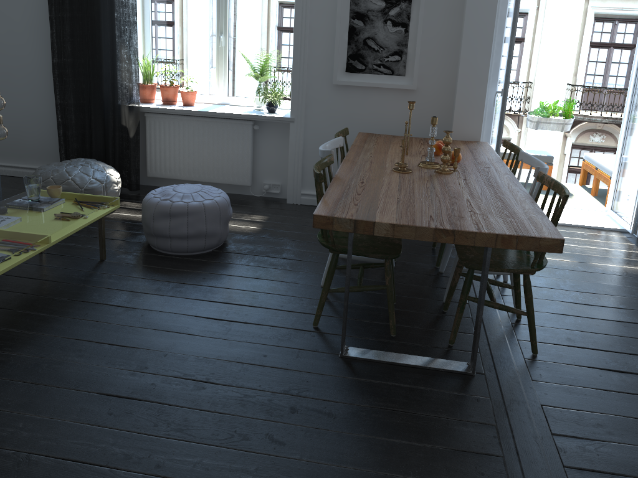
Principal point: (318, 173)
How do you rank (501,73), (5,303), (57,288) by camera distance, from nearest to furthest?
1. (5,303)
2. (57,288)
3. (501,73)

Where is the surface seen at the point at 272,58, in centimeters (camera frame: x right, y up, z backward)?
(-43, 108, -511)

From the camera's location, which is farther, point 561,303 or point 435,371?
point 561,303

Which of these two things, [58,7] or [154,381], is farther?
[58,7]

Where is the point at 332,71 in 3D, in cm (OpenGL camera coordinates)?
(11, 85, -457)

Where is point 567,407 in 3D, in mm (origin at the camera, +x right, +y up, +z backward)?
(1039, -976, -2290)

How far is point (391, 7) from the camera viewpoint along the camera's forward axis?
4.38 m

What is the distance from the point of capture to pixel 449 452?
200 cm

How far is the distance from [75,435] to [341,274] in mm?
1822

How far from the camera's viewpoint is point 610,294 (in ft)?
11.1

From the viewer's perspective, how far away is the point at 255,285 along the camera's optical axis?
3246 millimetres

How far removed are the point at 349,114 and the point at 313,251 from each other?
53.1 inches

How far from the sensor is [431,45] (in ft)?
14.4

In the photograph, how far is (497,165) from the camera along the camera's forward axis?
11.4ft

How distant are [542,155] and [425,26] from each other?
225 centimetres

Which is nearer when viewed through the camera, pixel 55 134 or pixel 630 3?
pixel 55 134

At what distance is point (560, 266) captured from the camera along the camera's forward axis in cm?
378

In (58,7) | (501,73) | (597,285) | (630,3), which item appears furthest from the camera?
(501,73)

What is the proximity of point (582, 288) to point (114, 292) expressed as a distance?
2.83 meters

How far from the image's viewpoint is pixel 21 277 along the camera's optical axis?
10.5 ft

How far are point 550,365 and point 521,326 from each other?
358 mm

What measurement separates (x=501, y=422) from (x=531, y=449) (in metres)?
0.16

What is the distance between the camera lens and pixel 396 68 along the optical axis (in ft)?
14.7
